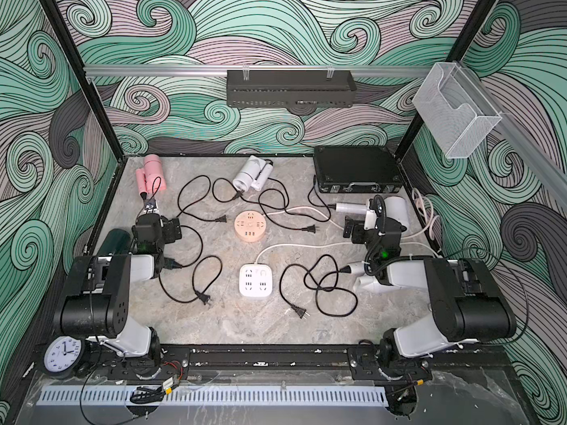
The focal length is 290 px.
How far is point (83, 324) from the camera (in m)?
0.444
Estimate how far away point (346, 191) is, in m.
1.069
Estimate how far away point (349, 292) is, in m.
0.868
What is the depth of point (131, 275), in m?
0.570
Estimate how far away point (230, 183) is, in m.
1.124
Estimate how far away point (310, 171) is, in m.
1.183
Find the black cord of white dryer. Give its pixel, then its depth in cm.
(308, 228), 99.2 cm
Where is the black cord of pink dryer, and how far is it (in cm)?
(150, 191), 109.5 cm
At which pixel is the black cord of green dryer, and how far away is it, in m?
(203, 298), 0.846 m
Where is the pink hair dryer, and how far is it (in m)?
(151, 179), 1.140 m
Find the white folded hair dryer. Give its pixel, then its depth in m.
(256, 173), 1.130 m
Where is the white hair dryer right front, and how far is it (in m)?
(364, 281), 0.827 m
